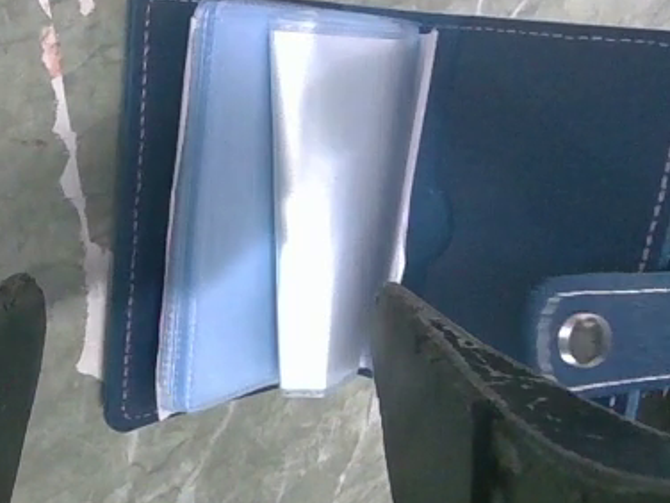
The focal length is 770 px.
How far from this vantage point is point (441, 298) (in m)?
0.182

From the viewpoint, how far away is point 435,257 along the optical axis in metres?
0.181

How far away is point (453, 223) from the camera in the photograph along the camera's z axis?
0.178m

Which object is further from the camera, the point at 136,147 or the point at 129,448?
the point at 129,448

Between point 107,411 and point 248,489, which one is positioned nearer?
point 107,411

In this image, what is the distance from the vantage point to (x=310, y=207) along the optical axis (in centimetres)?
17.2

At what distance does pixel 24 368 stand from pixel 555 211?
0.108 meters

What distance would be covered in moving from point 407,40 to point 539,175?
41 millimetres

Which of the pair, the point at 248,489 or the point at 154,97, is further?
the point at 248,489

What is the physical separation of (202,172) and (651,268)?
9.0 centimetres

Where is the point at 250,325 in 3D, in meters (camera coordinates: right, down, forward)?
(-0.020, 0.017, 0.182)

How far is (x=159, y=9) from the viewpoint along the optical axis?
0.155 meters

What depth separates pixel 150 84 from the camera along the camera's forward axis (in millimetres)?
158

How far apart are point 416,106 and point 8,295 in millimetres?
99

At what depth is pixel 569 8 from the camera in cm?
25.3

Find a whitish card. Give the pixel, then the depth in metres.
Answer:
(343, 216), 0.175 metres

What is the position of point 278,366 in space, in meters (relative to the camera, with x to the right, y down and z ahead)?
(-0.014, 0.028, 0.190)

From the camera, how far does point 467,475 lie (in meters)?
0.092

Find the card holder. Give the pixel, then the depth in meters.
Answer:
(553, 163), 0.163 meters
